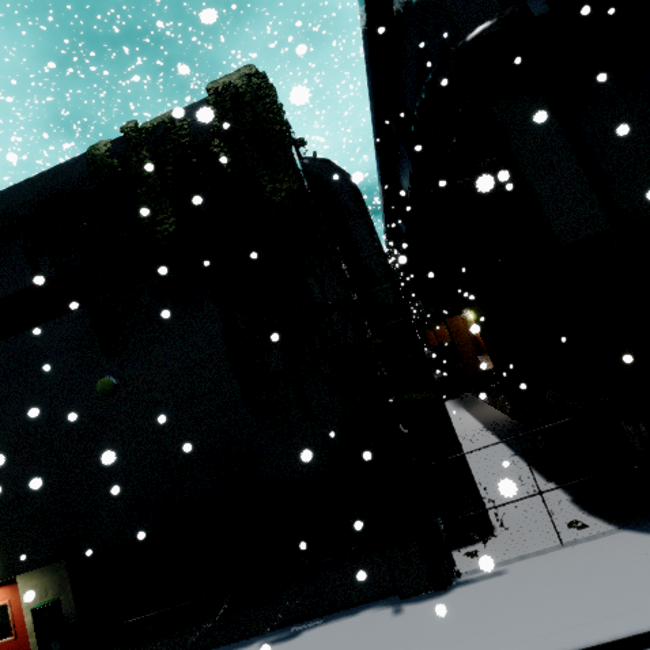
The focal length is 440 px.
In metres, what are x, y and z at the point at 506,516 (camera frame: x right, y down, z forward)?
(3.99, 4.13, 9.98)

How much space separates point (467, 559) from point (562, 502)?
2585mm

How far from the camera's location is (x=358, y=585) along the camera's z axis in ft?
28.2

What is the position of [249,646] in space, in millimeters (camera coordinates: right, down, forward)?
(-1407, 5902, 8570)

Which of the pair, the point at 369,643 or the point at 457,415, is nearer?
the point at 369,643

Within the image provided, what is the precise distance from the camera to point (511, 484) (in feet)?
10.9

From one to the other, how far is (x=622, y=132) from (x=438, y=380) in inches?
996

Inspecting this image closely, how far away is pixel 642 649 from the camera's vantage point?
18.5 feet

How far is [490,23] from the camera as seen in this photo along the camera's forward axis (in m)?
7.66

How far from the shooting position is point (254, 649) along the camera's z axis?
841 cm

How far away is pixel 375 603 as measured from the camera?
8445 millimetres

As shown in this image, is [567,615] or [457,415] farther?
[457,415]

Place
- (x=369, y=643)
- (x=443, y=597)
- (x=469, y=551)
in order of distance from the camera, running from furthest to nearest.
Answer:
(x=469, y=551) > (x=443, y=597) > (x=369, y=643)

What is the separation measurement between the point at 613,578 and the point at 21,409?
38.5ft

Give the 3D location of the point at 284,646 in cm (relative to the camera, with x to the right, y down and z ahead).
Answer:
(-71, 560, 814)

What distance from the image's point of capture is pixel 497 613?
695 cm

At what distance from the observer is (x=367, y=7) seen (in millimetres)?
13560

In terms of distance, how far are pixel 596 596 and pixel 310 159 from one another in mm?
9719

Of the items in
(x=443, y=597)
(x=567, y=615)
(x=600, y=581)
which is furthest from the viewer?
(x=443, y=597)

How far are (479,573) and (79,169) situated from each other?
38.8 feet

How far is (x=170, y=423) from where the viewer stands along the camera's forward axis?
9.37 meters

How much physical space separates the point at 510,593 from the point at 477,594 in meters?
0.54
